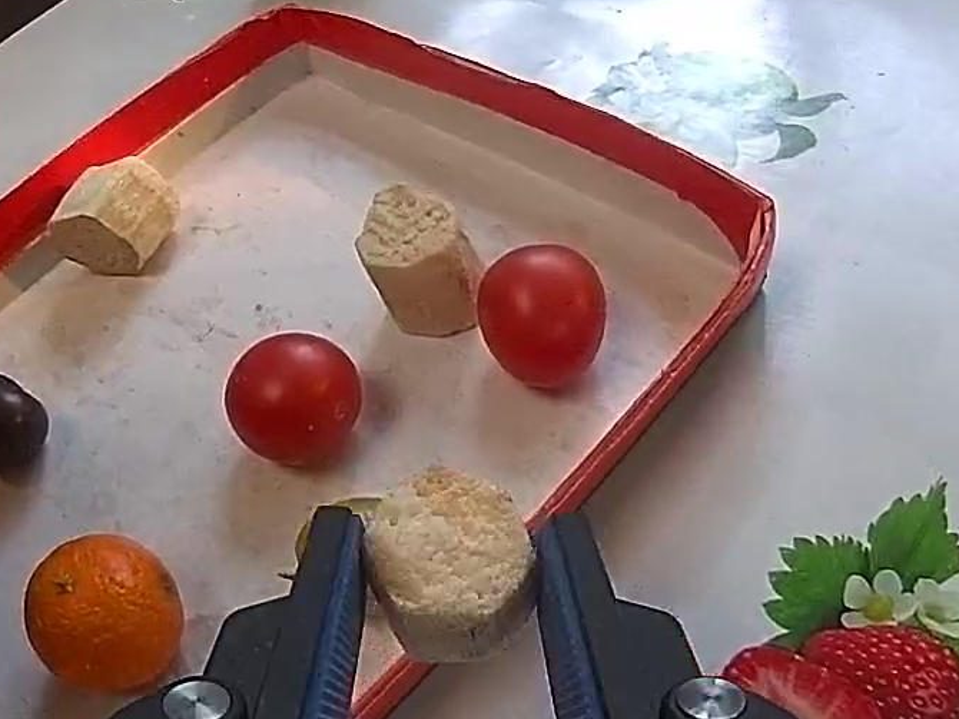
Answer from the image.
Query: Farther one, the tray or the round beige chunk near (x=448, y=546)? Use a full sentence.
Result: Comparing how far the tray and the round beige chunk near (x=448, y=546) are from the camera, the farther is the tray.
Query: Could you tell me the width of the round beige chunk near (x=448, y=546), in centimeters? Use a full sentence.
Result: The true width of the round beige chunk near (x=448, y=546) is 2.2 cm.
